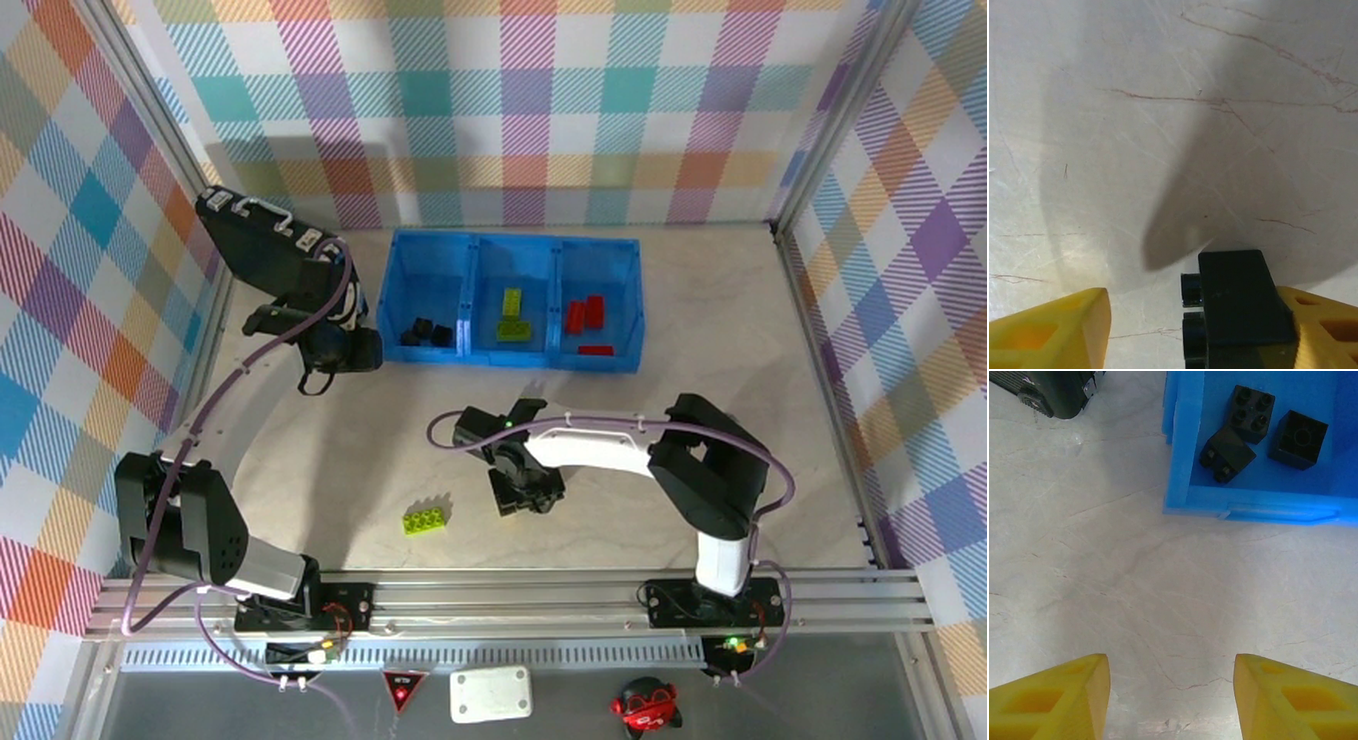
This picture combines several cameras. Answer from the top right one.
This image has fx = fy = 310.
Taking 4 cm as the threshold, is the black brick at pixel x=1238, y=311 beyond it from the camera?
Yes.
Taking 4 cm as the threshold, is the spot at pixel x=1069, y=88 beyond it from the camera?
Yes.
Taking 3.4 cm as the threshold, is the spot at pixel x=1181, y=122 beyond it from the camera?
Yes.
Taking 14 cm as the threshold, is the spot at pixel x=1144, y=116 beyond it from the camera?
No.
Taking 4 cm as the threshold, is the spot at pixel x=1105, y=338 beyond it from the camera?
Yes.
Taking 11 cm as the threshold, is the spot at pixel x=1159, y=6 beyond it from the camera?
No.
